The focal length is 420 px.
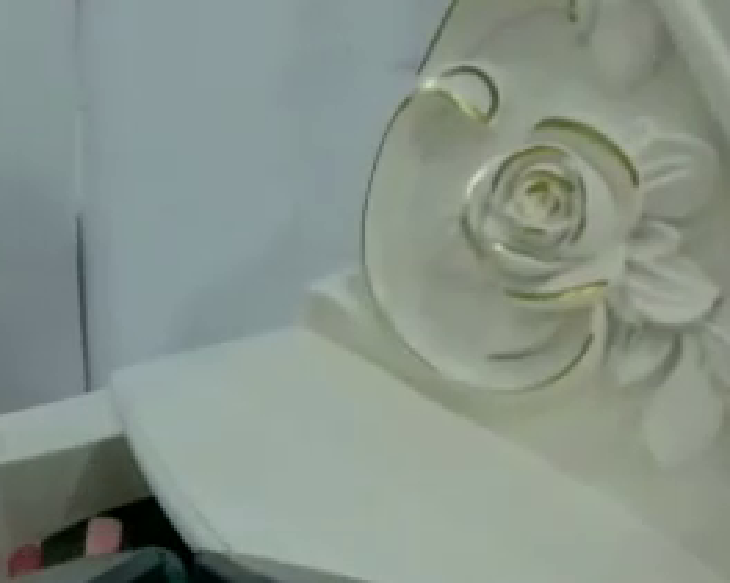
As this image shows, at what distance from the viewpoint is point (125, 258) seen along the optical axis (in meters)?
0.528

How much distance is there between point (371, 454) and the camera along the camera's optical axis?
0.159m

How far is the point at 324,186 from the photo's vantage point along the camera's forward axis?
29.8 centimetres

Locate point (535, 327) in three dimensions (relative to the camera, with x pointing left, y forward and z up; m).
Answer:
(-0.067, 0.173, -0.013)

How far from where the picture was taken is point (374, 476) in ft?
0.483

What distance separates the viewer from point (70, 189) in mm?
603

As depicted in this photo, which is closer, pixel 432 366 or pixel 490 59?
pixel 490 59

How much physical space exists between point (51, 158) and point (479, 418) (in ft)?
2.410

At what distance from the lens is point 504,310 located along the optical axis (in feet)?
0.585

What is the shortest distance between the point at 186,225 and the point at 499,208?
1.131 feet

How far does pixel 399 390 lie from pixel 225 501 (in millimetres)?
110

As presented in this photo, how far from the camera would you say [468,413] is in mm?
194

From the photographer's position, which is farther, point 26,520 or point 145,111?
point 145,111

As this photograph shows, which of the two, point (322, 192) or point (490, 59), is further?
point (322, 192)

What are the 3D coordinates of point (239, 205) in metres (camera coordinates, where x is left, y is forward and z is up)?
(0.105, 0.357, 0.078)

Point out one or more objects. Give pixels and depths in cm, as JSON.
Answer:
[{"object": "open drawer", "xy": [20, 493], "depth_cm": 11.3}]

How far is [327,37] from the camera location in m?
0.278

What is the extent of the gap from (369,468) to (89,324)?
0.741m
